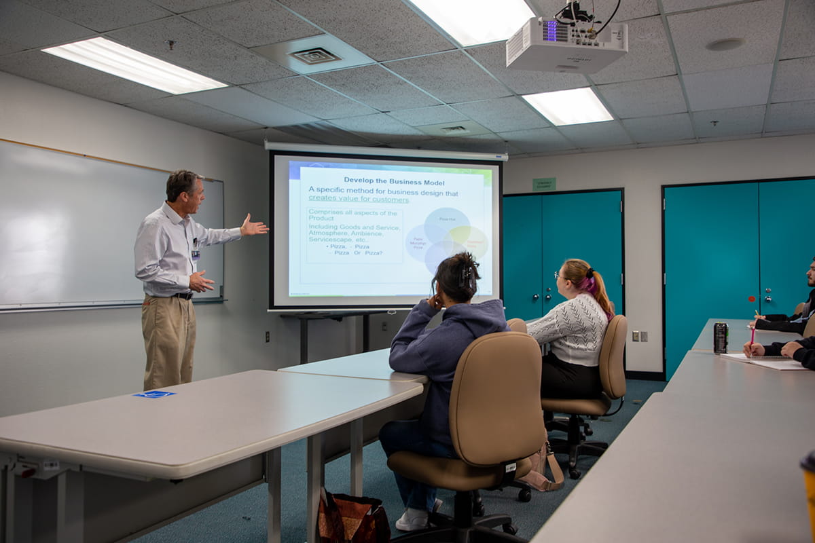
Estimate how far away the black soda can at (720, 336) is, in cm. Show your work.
Opposite edges: (720, 321), (720, 354)
Actual size ~ 15.1 cm
Size in the image = 354 - 321 = 33 px
Focal length ~ 570 px
Distance from the camera = focal length * actual size / size in the image = 570 * 15.1 / 33 = 260.8 cm
